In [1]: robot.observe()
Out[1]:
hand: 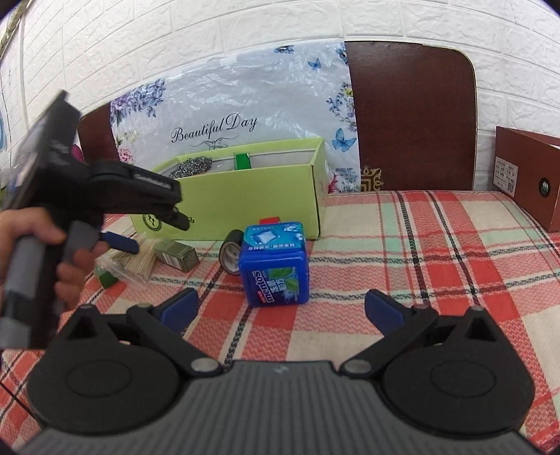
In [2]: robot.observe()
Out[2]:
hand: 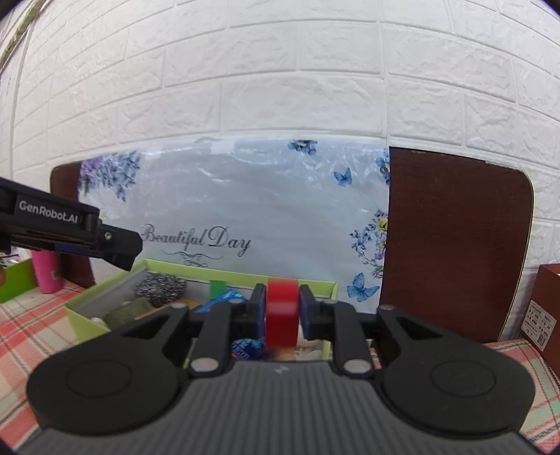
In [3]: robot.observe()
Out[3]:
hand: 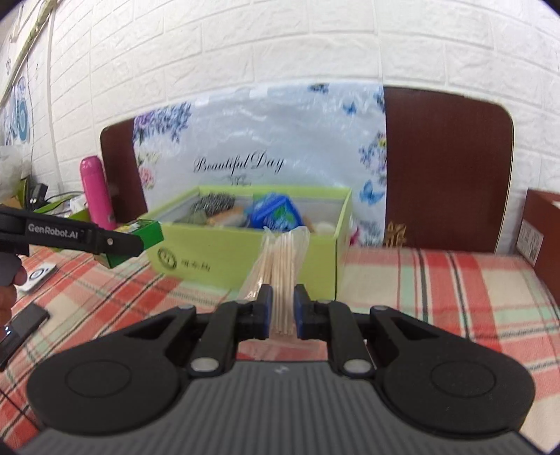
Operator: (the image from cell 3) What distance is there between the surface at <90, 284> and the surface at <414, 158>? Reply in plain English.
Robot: Around 540 mm.
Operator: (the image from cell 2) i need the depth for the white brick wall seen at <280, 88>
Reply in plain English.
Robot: I'd estimate 278 mm.
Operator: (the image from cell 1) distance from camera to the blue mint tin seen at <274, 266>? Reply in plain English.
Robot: It's 196 mm away.
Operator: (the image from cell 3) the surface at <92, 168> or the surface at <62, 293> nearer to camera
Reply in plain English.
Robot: The surface at <62, 293> is nearer the lens.
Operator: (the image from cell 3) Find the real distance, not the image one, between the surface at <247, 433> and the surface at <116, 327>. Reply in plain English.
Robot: Somewhere around 313 mm.
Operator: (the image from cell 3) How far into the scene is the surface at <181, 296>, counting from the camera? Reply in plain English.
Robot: 315 mm or so.
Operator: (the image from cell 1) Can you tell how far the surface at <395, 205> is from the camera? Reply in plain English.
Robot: Looks like 334 mm.
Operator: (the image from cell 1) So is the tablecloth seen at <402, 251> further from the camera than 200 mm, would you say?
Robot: Yes.
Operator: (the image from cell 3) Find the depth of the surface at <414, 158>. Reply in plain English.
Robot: It's 326 mm away.
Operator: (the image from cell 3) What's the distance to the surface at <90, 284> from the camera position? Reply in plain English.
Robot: About 338 mm.
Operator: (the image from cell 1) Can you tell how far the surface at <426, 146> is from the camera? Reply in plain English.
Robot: 350 mm.
